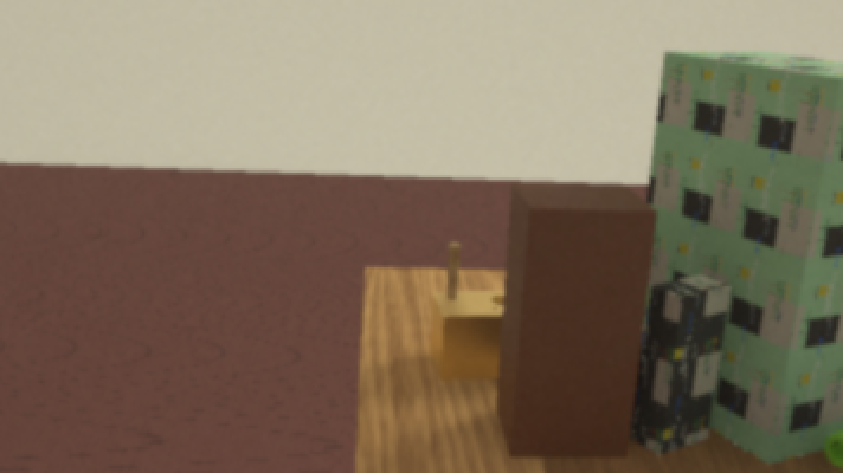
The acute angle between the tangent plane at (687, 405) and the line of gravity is 0°.
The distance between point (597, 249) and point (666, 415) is 12.8 cm.
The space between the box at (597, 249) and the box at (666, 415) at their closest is 1.0 cm.
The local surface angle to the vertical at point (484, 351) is 0°.
